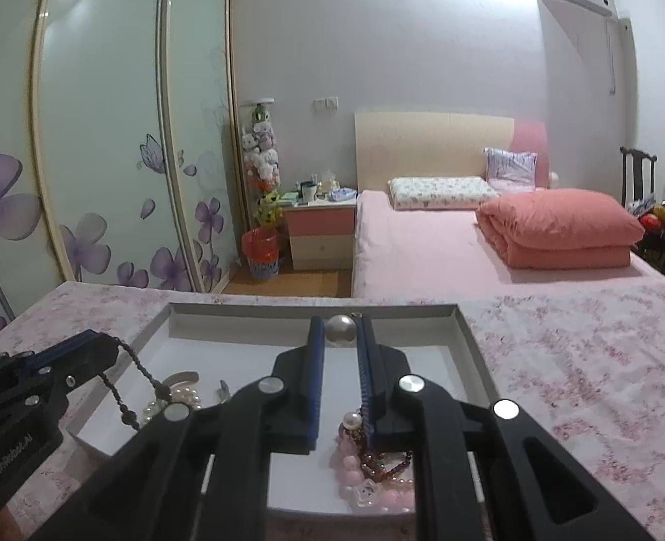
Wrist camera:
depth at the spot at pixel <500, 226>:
1198 mm.
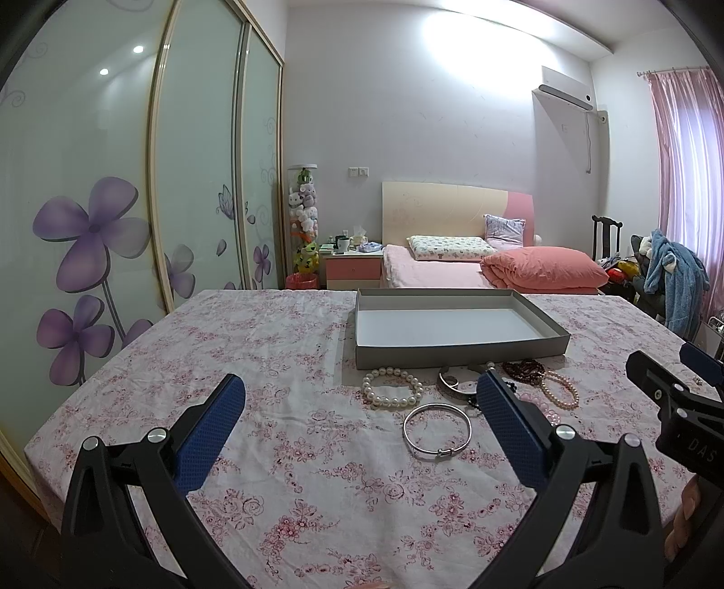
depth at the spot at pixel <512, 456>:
71 mm.
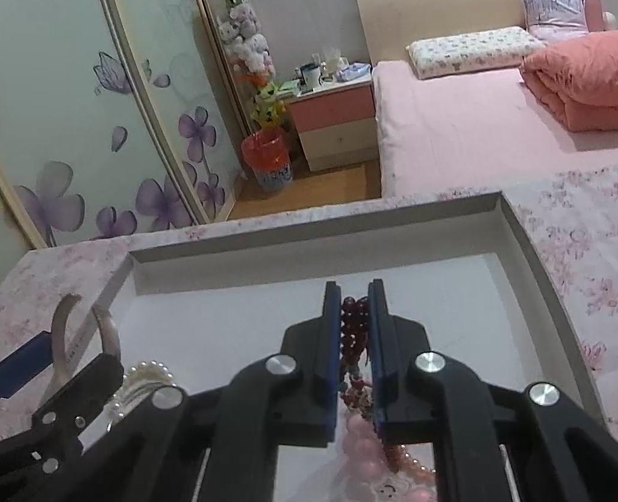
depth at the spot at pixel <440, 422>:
66 mm.
